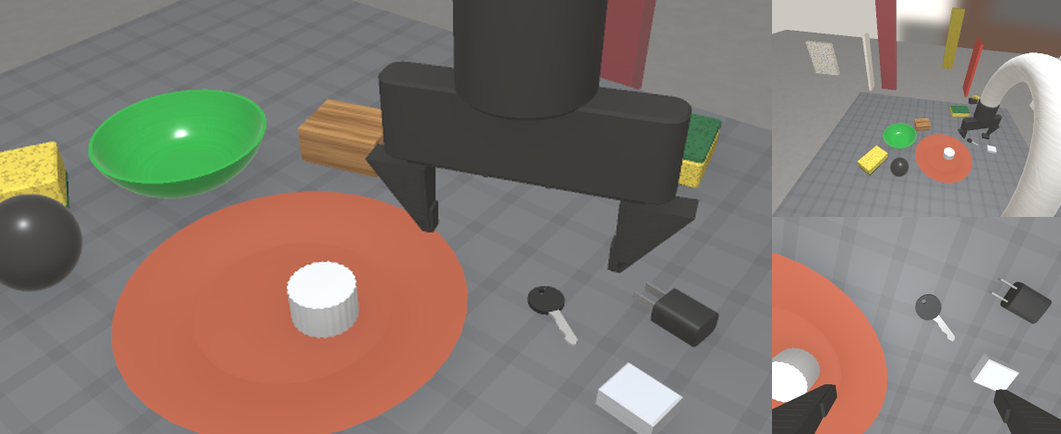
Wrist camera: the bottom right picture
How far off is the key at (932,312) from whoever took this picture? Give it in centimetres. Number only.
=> 18.0
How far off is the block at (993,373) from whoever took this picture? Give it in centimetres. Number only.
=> 19.0
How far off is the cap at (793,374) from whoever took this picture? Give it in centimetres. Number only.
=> 17.1
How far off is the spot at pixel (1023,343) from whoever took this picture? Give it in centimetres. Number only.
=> 19.6
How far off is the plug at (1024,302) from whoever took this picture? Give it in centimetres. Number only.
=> 16.3
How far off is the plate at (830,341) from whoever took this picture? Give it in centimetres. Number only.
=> 18.8
